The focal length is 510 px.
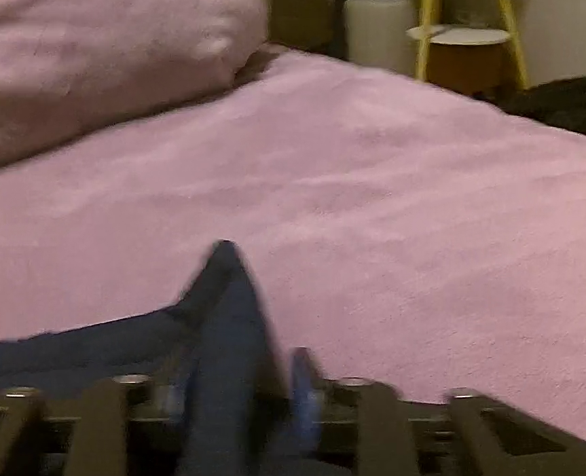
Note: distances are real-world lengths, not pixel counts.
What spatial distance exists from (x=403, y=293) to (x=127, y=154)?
0.875 ft

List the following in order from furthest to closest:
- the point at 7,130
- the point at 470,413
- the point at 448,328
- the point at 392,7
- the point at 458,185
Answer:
the point at 392,7, the point at 7,130, the point at 458,185, the point at 448,328, the point at 470,413

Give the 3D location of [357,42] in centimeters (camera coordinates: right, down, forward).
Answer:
(28.3, -81.8, 201.5)

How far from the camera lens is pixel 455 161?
0.294 m

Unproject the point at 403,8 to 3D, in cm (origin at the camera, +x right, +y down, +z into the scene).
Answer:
(44.8, -89.7, 182.3)

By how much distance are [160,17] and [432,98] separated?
0.261 m

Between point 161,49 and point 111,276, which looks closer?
point 111,276

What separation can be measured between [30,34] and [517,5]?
178.9cm

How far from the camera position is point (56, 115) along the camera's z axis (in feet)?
1.385

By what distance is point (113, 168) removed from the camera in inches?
14.32

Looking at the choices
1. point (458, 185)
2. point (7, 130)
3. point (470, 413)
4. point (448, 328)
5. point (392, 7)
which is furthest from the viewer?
point (392, 7)

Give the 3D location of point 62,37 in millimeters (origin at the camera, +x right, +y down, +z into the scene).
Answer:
(-211, -189, 412)

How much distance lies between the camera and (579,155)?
0.944 feet

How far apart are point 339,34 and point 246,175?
2.059 meters

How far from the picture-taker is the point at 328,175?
0.295m

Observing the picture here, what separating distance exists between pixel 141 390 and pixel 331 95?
1.216ft

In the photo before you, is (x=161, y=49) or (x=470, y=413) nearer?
(x=470, y=413)

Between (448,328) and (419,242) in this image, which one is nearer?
(448,328)

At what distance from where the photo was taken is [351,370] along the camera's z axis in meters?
0.169

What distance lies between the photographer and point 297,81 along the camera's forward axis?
485 millimetres

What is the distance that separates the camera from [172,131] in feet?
1.350

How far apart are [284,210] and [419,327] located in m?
0.112

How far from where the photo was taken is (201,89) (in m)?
0.479
